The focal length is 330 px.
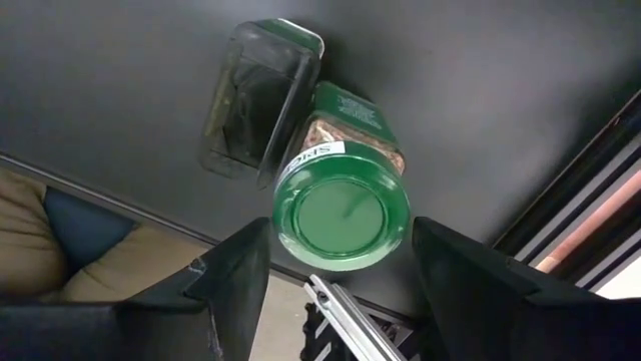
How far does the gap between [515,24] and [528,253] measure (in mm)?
141

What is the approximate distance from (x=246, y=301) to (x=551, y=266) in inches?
9.22

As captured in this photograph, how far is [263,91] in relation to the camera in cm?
11.2

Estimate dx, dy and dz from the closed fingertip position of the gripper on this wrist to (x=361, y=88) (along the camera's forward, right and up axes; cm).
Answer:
(8.3, 1.4, 7.1)

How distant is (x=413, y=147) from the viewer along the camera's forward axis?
206 mm

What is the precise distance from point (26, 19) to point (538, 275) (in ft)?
0.875

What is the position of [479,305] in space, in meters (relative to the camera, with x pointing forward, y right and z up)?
(0.071, 0.035, -0.028)

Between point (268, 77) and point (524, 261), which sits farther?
point (524, 261)

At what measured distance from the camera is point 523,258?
0.701 ft

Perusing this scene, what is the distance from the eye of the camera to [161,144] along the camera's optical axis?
0.706 feet

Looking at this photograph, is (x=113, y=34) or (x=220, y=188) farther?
(x=220, y=188)

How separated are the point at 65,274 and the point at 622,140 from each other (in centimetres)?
83.4

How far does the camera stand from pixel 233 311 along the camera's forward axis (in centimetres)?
7.0

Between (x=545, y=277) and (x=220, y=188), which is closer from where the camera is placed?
(x=545, y=277)

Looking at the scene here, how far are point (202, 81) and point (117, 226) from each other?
554 mm

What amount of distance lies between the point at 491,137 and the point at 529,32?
6.0 centimetres

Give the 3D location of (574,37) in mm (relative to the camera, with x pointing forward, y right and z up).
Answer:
(173, 138, 76)

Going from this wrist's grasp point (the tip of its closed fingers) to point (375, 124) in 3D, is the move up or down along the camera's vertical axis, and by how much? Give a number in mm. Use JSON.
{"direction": "up", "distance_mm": 40}

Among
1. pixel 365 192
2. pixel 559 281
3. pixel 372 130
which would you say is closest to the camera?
pixel 559 281

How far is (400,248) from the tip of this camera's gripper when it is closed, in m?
0.147

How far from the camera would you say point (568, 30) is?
172 millimetres

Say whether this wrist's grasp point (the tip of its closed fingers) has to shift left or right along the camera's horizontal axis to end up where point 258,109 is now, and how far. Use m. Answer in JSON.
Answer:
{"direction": "left", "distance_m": 0.032}

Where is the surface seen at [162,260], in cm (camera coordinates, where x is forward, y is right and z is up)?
(55.7, -26.9, -14.1)

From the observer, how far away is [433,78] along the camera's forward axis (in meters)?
0.187

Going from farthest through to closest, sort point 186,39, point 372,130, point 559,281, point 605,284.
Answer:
1. point 605,284
2. point 186,39
3. point 372,130
4. point 559,281

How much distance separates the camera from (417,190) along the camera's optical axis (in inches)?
8.67

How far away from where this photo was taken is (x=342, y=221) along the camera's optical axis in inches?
3.98
